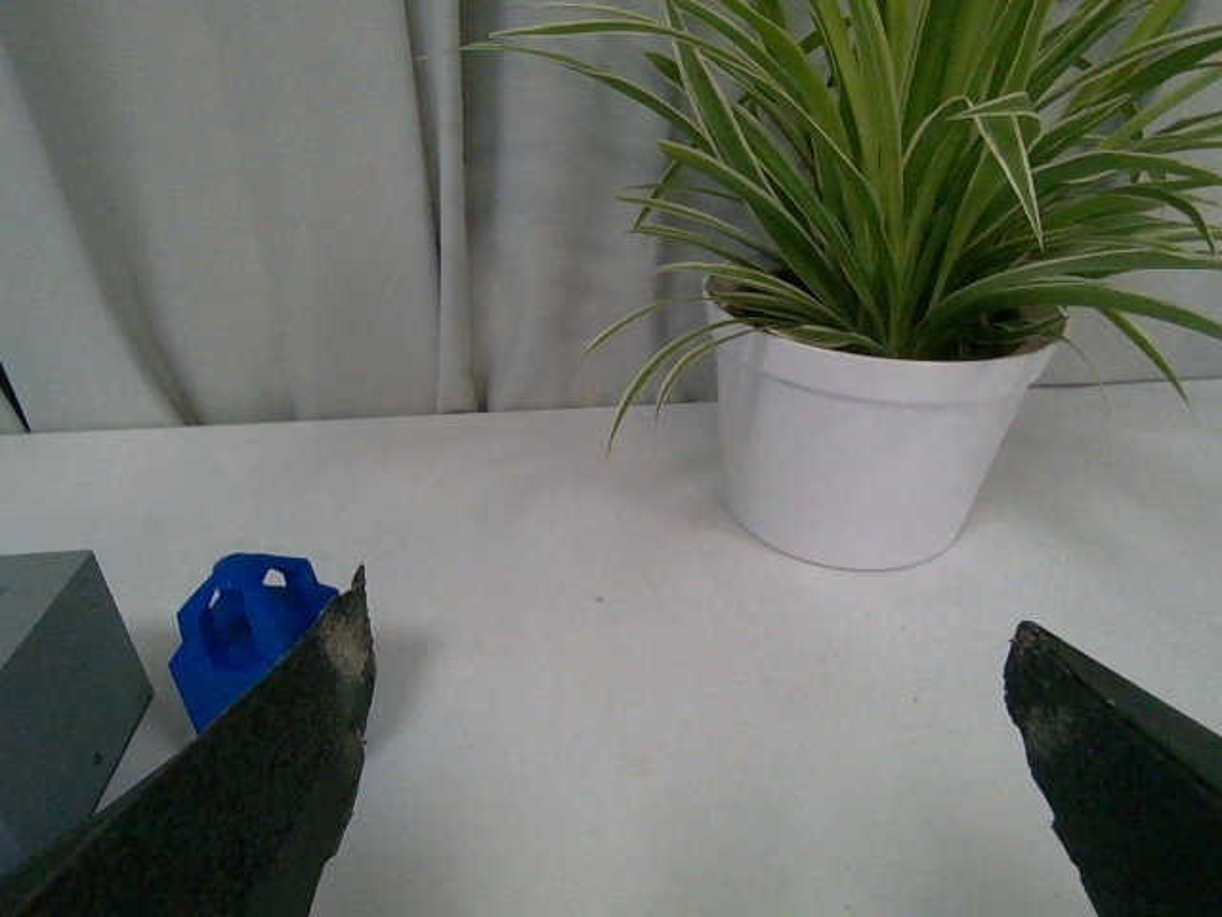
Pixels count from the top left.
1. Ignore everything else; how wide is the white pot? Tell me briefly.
Just about 14.0 cm.
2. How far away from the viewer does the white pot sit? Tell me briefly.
Approximately 35.8 cm.
